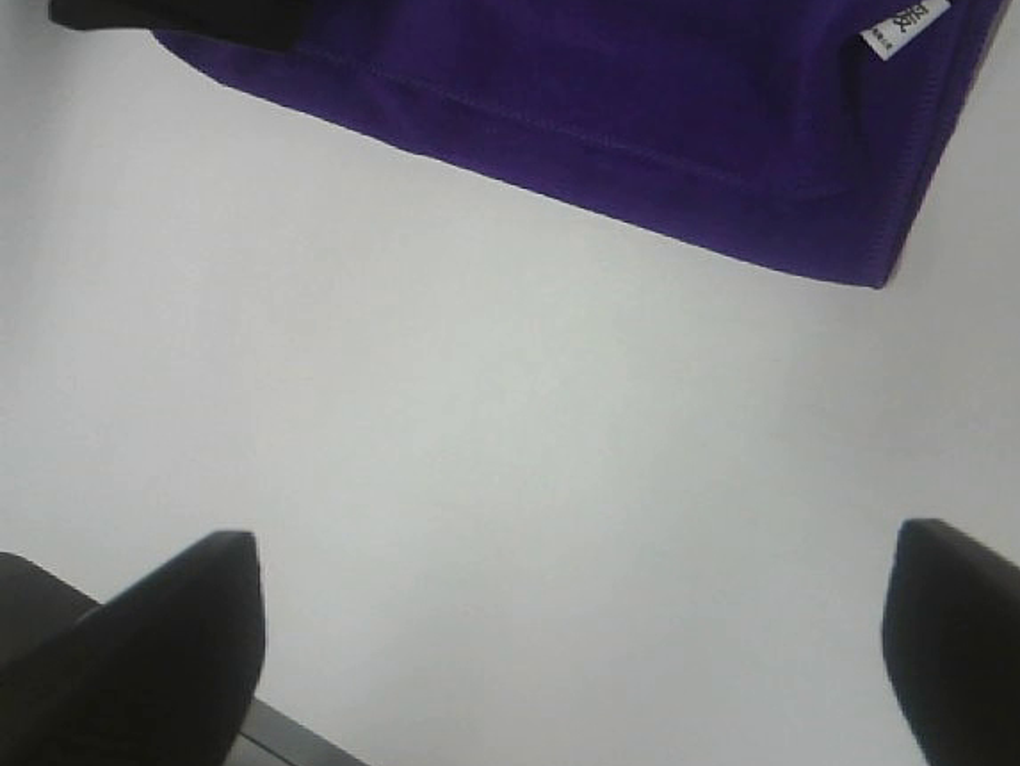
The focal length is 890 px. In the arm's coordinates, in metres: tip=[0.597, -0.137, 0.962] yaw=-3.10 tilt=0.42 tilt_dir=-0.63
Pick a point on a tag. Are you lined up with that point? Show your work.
Tag: pixel (892, 34)
Going straight down, the gripper lands at: (751, 386)
Offset right in the picture ≈ 0.041 m
Offset up in the picture ≈ 0.117 m
Picture right, in the arm's axes = (cos(yaw), sin(yaw)) = (cos(-3.10), sin(-3.10)) = (-0.999, -0.042)
Picture up, in the arm's axes = (-sin(yaw), cos(yaw)) = (0.042, -0.999)
Move = offset right · picture right + offset up · picture up = 0.041 · (-0.999, -0.042) + 0.117 · (0.042, -0.999) = (-0.036, -0.119) m
New position = tip + move = (0.597, -0.137) + (-0.036, -0.119) = (0.561, -0.256) m
Distance to move = √((-0.036)² + (-0.119)²) = 0.124 m
Lined up (within 0.02 m)? 0.124 ≥ 0.02, so no
